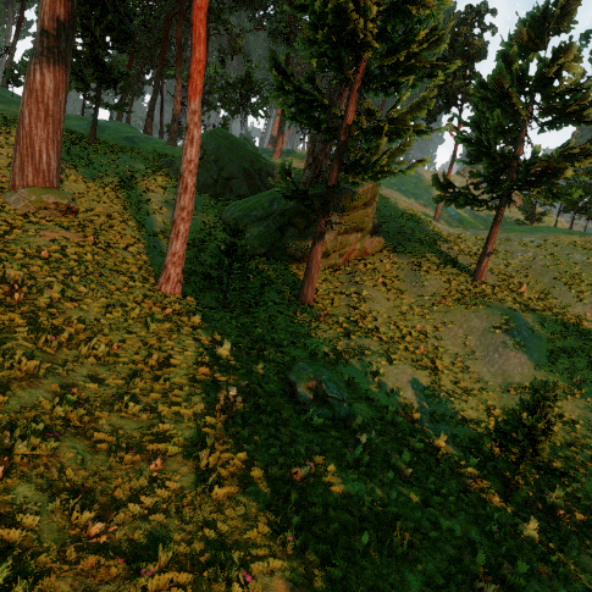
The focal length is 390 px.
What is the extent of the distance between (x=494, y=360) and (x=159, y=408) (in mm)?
14370

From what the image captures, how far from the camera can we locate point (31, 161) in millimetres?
18114

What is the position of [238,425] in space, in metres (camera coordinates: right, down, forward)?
(-1.35, 3.07, 9.30)

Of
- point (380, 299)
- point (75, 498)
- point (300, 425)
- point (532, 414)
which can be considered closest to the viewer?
point (75, 498)

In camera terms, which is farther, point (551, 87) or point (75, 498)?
point (551, 87)

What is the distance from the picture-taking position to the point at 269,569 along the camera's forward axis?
6429mm

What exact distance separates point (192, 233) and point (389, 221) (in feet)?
53.9

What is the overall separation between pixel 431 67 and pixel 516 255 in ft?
69.5

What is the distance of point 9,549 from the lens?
542cm

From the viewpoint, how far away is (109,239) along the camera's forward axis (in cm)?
1780

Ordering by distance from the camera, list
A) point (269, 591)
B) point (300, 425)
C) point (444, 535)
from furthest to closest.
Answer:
point (300, 425), point (444, 535), point (269, 591)

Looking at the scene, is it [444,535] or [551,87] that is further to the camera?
[551,87]

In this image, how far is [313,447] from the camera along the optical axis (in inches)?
375

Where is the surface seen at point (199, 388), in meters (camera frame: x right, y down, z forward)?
(-2.55, 2.46, 10.42)

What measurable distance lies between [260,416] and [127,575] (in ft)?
14.8

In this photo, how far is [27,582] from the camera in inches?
200

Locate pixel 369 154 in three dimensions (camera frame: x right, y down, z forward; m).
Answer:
(5.22, -10.04, 27.63)

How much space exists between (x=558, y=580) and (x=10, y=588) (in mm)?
10345

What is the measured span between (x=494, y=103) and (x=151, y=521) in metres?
25.6

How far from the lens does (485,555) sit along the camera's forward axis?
8.29m

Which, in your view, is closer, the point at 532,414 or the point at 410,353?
the point at 532,414

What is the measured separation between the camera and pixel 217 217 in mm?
26674

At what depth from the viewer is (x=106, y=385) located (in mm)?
9469
